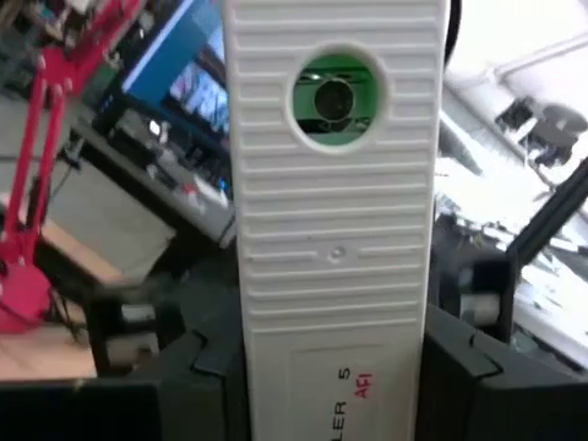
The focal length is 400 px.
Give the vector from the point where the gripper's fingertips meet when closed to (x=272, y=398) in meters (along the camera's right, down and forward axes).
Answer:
(-0.011, 0.013, -0.036)

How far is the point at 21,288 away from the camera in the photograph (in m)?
0.483

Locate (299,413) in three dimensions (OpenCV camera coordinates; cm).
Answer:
(0.1, 3.7, 7.6)

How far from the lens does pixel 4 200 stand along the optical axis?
651 millimetres

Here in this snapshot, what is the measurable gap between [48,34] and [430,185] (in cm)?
495.5

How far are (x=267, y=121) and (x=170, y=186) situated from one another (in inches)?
38.83

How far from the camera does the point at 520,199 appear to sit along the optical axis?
3.767 metres

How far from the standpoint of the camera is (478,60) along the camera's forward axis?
3.589m

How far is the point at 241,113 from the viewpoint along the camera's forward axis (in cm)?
6.1

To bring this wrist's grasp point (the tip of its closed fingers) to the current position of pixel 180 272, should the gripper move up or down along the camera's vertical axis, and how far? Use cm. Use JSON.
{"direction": "down", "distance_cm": 10.6}

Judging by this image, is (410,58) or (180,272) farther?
(180,272)

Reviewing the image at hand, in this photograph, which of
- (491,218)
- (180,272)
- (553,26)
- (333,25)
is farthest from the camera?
(491,218)

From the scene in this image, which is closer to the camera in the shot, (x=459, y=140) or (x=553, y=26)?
(x=553, y=26)

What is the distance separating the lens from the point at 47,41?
12.952 ft

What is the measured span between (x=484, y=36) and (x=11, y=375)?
3.832m

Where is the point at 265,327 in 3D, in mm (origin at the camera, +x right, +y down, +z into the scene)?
(-5, 19, 70)

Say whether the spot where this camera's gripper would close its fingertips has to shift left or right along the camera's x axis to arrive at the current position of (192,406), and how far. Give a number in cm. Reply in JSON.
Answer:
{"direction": "left", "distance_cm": 1.8}

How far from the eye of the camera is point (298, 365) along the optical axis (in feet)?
0.238

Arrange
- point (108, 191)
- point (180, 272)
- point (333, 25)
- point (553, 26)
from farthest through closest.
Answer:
point (108, 191)
point (553, 26)
point (180, 272)
point (333, 25)

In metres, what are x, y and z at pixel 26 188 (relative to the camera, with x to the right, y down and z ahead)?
(-0.338, -0.041, 0.486)

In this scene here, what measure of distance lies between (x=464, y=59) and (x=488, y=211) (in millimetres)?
1434

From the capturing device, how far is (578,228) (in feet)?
12.417

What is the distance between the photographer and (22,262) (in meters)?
0.483

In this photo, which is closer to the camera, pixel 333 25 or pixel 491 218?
pixel 333 25

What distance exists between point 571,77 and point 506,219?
1.329 m

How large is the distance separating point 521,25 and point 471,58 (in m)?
0.681

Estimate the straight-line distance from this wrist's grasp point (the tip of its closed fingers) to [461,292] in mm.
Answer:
89
